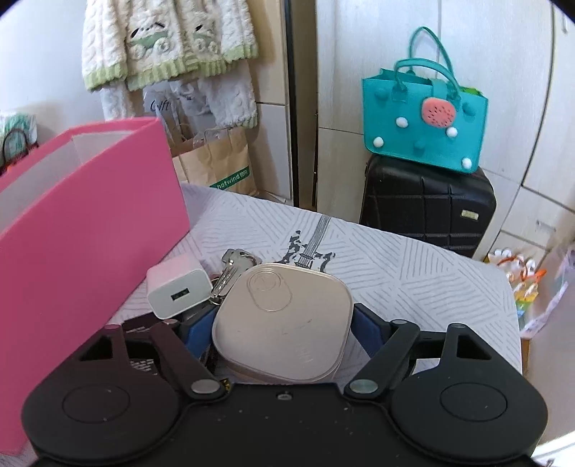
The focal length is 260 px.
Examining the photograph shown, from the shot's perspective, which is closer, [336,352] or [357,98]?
[336,352]

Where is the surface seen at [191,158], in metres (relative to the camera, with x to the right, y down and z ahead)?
(-0.314, -0.310, 0.846)

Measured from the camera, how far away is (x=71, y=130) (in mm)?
232

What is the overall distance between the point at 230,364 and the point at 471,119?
637mm

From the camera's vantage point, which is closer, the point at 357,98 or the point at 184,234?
the point at 184,234

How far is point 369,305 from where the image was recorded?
0.177 m

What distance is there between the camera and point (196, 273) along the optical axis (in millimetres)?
163

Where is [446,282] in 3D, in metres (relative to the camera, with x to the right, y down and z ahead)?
(0.130, 0.027, 0.185)

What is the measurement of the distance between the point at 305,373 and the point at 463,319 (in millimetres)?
134

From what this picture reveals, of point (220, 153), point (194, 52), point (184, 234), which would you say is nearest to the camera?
point (184, 234)

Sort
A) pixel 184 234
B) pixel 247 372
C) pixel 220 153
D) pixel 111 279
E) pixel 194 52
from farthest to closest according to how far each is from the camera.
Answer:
pixel 220 153 → pixel 194 52 → pixel 184 234 → pixel 111 279 → pixel 247 372

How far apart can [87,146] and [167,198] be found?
16.2 centimetres

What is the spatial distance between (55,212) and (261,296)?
131mm

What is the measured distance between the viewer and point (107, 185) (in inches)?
5.65

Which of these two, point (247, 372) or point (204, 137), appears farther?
point (204, 137)

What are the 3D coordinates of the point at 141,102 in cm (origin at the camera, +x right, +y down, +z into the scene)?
(-45.8, -47.0, 68.2)

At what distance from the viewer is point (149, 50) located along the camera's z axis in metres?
0.522

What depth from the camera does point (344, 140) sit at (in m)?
0.802

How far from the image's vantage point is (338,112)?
2.441ft

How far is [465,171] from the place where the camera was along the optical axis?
0.519 metres

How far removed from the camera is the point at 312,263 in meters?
0.207

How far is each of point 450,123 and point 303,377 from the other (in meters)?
0.590

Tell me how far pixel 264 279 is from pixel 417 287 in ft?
0.394
